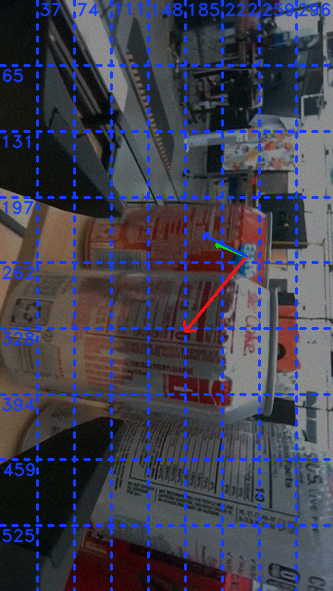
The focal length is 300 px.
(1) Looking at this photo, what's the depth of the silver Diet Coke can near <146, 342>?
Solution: 0.12 metres
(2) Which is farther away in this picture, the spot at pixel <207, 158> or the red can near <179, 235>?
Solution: the spot at pixel <207, 158>
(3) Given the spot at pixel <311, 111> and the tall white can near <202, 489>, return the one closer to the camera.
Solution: the tall white can near <202, 489>
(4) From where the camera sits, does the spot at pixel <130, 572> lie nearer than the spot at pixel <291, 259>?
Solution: yes
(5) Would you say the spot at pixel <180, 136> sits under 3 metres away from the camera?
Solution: no
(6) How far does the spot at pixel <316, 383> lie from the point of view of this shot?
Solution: 3.77 metres
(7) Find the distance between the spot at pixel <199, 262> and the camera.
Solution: 0.18 metres
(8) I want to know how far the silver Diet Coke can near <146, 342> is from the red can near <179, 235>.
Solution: 0.09 metres
